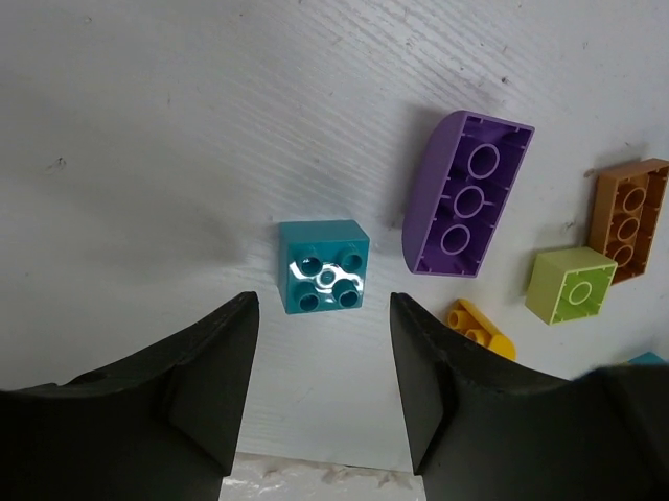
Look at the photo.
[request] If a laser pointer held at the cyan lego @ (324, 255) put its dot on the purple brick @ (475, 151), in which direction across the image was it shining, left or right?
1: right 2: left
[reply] 1
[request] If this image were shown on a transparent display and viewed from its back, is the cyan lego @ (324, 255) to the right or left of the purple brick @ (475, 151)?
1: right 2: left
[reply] 1
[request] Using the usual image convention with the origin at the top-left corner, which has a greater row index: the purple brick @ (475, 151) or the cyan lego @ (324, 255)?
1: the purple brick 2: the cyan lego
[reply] 2
